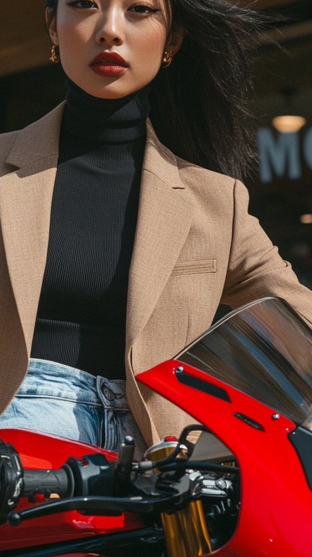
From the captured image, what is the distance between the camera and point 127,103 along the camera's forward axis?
206 cm

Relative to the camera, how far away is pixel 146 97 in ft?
6.95

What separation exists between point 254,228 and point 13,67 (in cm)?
512

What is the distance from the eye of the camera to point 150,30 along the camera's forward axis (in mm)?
1941

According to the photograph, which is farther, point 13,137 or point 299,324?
point 13,137

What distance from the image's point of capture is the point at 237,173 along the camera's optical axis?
2275mm

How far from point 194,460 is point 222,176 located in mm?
1017

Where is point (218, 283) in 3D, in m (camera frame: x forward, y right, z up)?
(1.96, 0.12, -0.01)

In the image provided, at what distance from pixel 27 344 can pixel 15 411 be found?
0.40 feet

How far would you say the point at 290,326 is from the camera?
1.35m

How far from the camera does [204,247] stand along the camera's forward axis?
1979 mm

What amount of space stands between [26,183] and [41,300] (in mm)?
237

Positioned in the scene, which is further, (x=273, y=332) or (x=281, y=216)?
(x=281, y=216)

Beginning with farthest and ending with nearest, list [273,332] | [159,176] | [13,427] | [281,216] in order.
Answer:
[281,216]
[159,176]
[13,427]
[273,332]

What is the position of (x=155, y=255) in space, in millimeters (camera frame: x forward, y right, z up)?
(1876, -1, 44)

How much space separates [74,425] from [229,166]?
32.2 inches

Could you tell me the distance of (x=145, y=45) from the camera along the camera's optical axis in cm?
194

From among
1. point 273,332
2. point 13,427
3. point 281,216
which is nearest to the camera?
point 273,332

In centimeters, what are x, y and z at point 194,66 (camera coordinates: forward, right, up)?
(224, 9, 48)

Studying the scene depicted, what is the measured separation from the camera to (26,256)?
1.82 metres

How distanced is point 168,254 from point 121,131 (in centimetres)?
34

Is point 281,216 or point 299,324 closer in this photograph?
point 299,324

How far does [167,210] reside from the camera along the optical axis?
1952 millimetres
